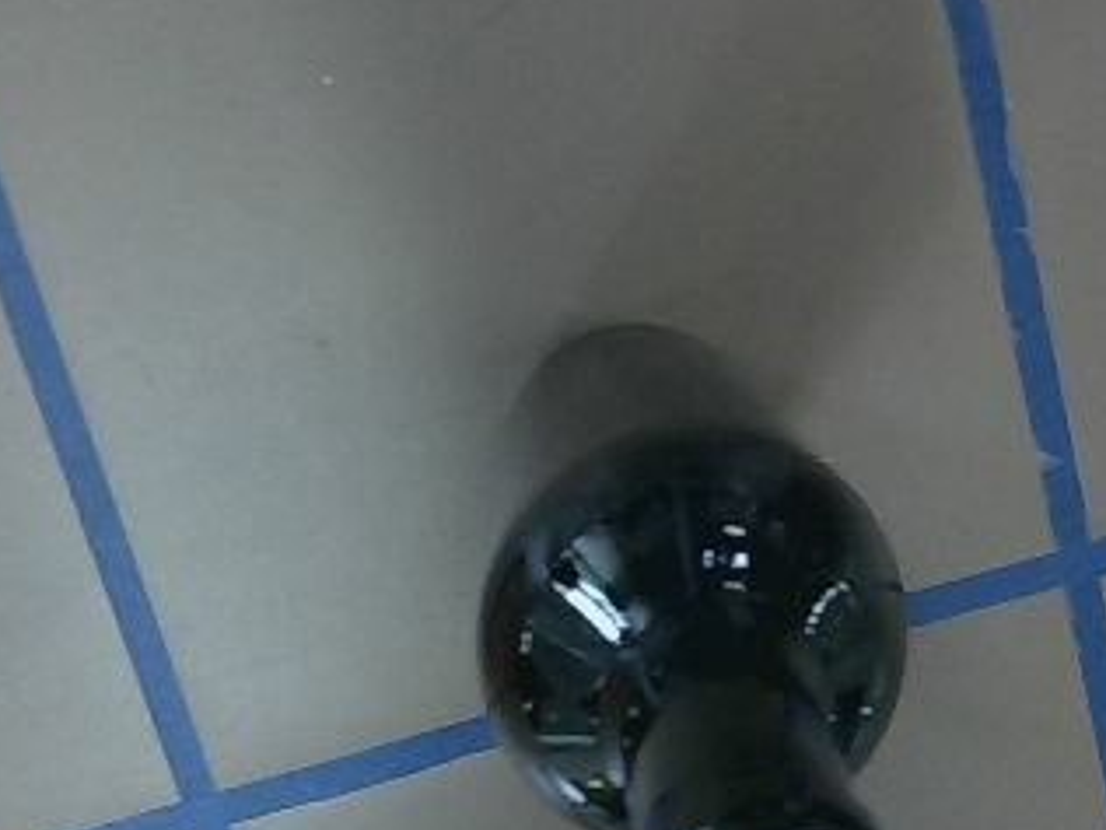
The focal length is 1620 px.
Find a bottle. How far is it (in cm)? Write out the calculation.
Position in the image: (694, 618)
Opposite edges: (488, 693), (897, 693)
Apparent size = 897 - 488 = 409 px
Physical size ~ 6.7 cm
Distance from the camera = focal length * physical size / apparent size = 1620 * 6.7 / 409 = 26.5 cm
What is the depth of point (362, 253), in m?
0.401
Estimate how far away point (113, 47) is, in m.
0.387
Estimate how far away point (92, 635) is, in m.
0.422
